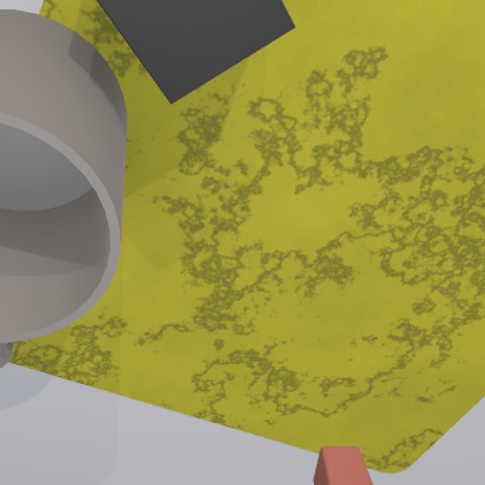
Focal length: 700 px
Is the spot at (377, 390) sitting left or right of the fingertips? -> right
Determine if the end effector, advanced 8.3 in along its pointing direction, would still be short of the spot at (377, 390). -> nope
